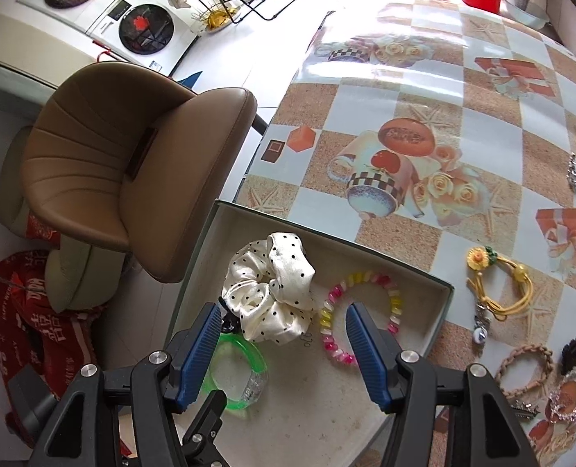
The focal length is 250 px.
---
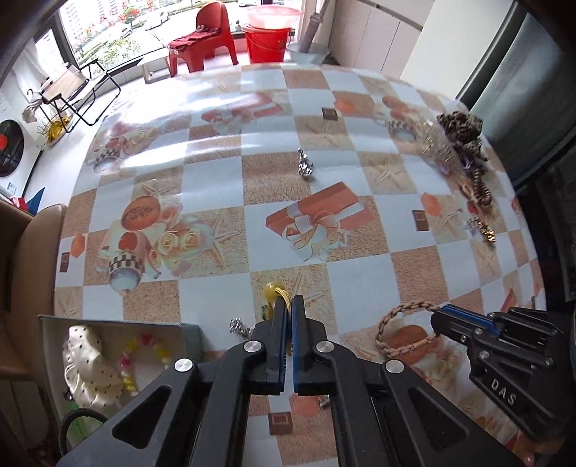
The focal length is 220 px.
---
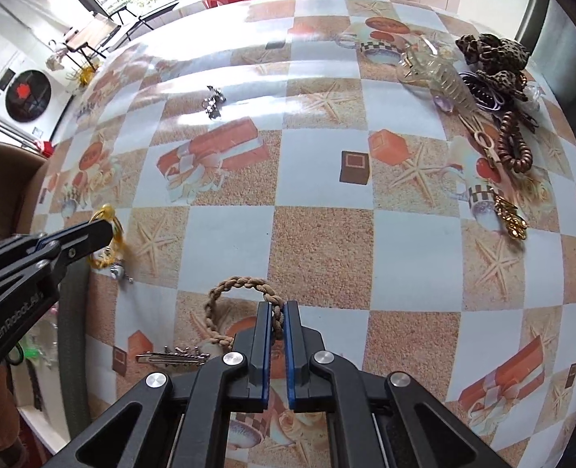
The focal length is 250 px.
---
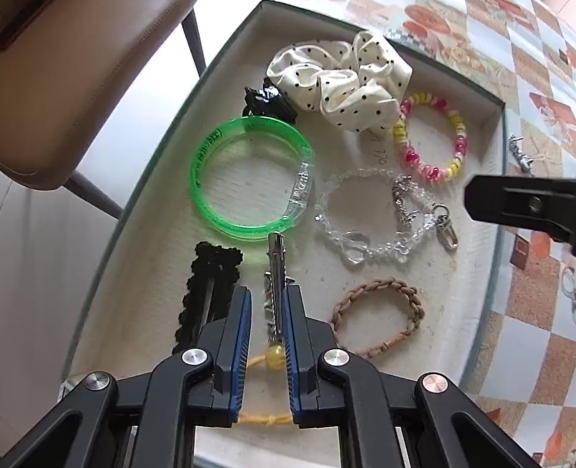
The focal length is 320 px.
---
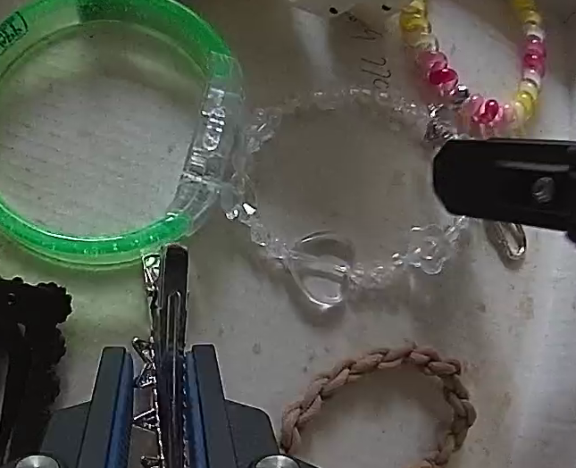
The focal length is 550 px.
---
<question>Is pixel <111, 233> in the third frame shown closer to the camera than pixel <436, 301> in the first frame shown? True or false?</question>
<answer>true</answer>
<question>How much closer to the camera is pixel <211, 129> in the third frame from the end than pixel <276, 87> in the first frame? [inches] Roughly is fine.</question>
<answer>35 inches</answer>
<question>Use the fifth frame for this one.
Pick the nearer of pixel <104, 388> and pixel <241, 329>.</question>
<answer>pixel <104, 388></answer>
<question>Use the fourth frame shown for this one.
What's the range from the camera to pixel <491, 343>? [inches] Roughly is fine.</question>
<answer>8 inches</answer>
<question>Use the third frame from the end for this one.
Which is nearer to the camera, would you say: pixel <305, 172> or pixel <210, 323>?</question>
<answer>pixel <210, 323></answer>
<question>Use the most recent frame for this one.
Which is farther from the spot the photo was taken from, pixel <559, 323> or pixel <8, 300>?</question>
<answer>pixel <559, 323></answer>
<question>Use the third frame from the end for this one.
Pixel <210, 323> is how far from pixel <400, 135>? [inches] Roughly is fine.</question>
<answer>8 inches</answer>
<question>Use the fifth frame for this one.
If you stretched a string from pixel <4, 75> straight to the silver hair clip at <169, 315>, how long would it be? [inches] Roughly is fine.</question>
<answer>3 inches</answer>
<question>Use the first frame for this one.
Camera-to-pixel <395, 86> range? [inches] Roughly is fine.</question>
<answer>8 inches</answer>
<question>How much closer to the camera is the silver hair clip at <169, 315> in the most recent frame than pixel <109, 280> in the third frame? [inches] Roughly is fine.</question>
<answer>2 inches</answer>
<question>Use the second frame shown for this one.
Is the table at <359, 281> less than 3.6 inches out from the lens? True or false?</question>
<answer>false</answer>
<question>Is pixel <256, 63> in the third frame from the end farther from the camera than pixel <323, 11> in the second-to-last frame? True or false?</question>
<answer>false</answer>
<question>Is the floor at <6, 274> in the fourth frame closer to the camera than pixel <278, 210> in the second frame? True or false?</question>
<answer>false</answer>
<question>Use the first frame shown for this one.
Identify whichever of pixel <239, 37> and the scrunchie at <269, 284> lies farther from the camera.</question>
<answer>pixel <239, 37></answer>
